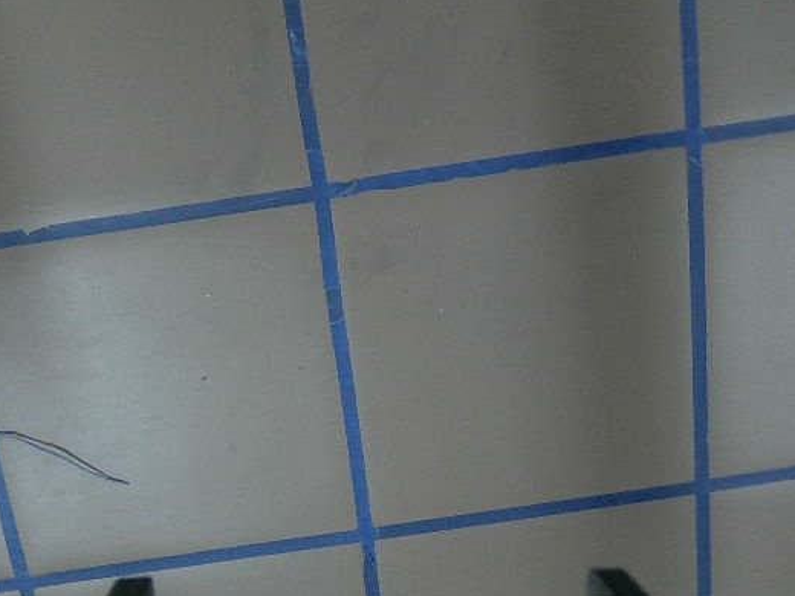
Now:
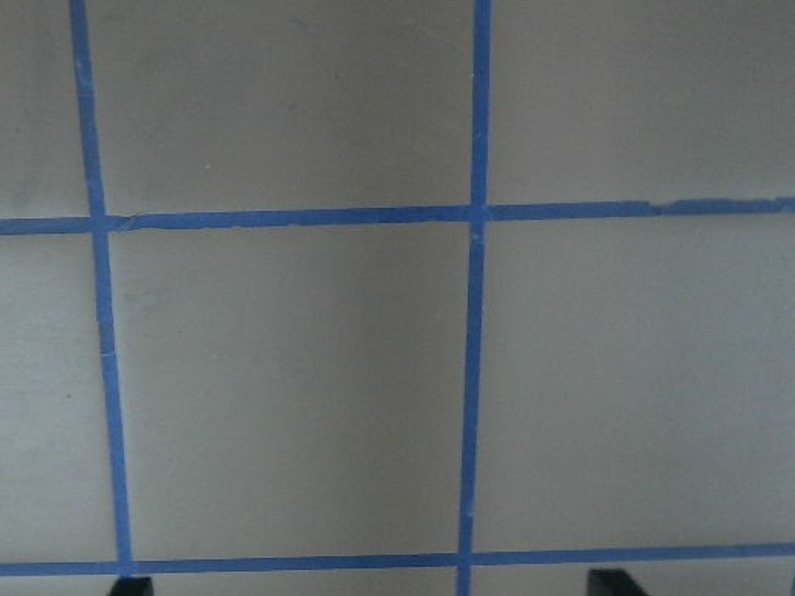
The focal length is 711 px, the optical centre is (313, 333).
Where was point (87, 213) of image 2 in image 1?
[309, 182]
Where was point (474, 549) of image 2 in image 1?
[712, 475]
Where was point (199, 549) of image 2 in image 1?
[437, 507]
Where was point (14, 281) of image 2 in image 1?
[241, 260]
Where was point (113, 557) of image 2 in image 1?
[354, 525]
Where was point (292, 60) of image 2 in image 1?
[501, 5]
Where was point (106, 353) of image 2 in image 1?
[334, 321]
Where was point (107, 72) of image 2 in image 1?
[321, 41]
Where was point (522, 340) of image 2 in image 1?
[745, 257]
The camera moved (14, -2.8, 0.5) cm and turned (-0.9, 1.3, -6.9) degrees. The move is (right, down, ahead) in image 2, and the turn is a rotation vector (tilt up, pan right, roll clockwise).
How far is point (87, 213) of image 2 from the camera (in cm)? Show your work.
Same point in image 1: (309, 182)
Lens distortion: small
Without the rotation = (309, 182) rotated by (0.9, -1.3, 6.9) degrees = (312, 170)
Disparity in x = 312 - 87 = 225 px
Pixels from centre = 312 - 313 = -1 px
Depth = (focal length * move right - pixels from centre * move ahead) / disparity = (711 * 14 - (-1) * 0.5) / 225 = (9954 - (-0.5)) / 225 = 9954.5 / 225 = 44.2 cm
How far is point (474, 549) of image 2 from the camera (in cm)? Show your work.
Same point in image 1: (712, 475)
Lens distortion: small
Without the rotation = (712, 475) rotated by (0.9, -1.3, 6.9) degrees = (671, 507)
Disparity in x = 671 - 474 = 197 px
Pixels from centre = 671 - 313 = 358 px
Depth = (focal length * move right - pixels from centre * move ahead) / disparity = (711 * 14 - 358 * 0.5) / 197 = (9954 - 179) / 197 = 9775 / 197 = 49.6 cm
